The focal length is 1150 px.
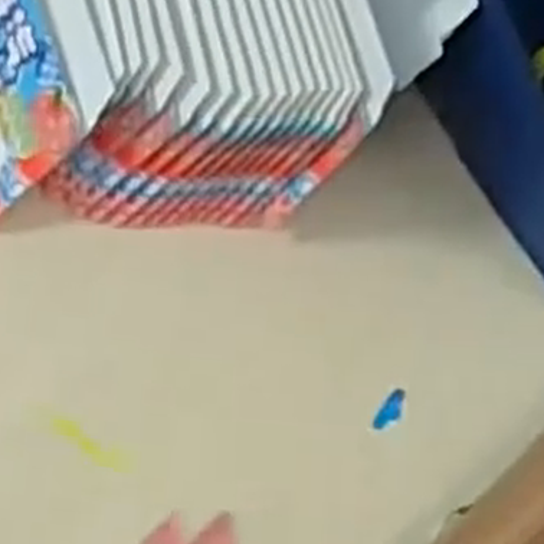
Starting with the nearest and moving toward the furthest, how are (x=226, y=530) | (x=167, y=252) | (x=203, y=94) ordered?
1. (x=226, y=530)
2. (x=203, y=94)
3. (x=167, y=252)

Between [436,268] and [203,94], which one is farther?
[436,268]

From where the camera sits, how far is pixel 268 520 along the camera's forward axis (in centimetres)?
47.8

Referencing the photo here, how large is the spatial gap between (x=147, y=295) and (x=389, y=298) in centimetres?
10.9

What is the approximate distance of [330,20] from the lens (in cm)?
46.8

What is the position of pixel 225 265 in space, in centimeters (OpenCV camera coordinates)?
(-2.1, -0.3, 52.0)

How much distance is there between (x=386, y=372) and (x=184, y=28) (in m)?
0.172

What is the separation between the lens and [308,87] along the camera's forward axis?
465mm

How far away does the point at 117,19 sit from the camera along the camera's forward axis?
1.603ft

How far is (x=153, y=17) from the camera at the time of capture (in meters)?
0.485

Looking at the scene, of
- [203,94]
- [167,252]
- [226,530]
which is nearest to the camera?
[226,530]

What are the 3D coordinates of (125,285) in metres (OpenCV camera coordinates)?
(-0.065, 0.006, 0.508)

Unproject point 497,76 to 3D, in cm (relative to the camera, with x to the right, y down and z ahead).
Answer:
(9.3, -8.1, 48.5)

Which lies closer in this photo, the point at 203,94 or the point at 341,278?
the point at 203,94

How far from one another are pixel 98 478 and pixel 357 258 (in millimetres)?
155

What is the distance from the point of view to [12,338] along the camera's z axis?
0.500 metres

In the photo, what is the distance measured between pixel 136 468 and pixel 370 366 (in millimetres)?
112

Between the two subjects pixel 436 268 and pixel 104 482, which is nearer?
pixel 104 482

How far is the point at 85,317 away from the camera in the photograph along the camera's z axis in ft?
1.650

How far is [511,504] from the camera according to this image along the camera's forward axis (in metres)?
0.479

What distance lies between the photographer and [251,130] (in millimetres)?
475

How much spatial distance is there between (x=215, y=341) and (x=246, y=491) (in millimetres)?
66

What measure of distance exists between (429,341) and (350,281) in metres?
0.044
